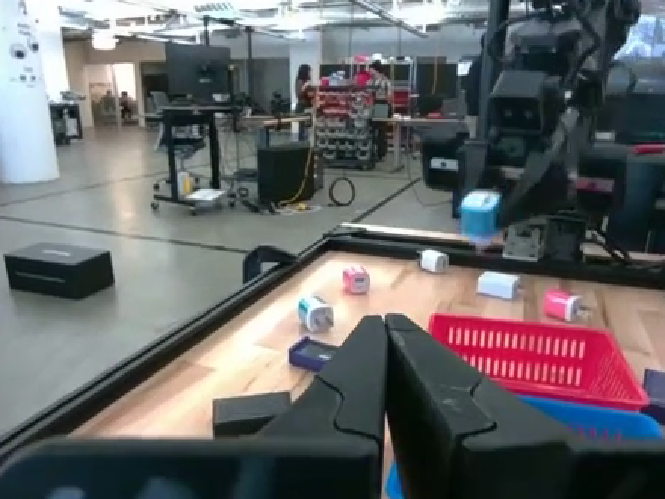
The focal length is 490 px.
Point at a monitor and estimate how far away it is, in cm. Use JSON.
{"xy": [200, 62], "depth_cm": 374.5}
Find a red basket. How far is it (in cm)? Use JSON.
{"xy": [552, 362], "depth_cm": 43.6}
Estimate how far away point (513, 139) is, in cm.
45.0
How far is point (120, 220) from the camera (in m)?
4.083
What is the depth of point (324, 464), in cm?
3.5
